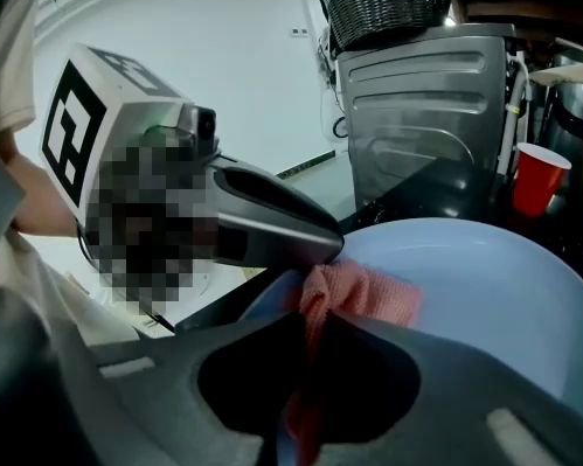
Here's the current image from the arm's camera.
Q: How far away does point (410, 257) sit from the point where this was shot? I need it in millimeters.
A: 118 mm
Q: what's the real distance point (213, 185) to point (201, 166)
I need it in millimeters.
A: 20 mm
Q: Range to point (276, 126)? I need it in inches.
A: 64.8 in
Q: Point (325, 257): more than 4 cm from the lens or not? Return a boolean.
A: true
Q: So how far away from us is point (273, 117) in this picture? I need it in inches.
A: 62.5 in
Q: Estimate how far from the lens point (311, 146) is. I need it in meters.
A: 1.915 m
